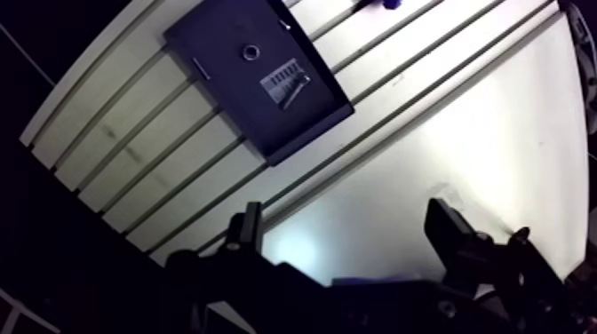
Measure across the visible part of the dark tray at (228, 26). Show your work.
Actual size: about 12.7 cm
Edges: (220, 104), (305, 34)
Size in pixels = sqrt((305 - 220)^2 + (104 - 34)^2) = 110 px
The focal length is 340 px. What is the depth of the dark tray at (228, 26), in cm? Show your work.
Distance from the camera = focal length * actual size / size in pixels = 340 * 12.7 / 110 = 39.3 cm
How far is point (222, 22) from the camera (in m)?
0.358
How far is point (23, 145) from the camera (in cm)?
41.2
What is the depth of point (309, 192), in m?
0.486
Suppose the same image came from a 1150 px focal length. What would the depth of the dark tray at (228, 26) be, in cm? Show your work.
Distance from the camera = focal length * actual size / size in pixels = 1150 * 12.7 / 110 = 132.8 cm
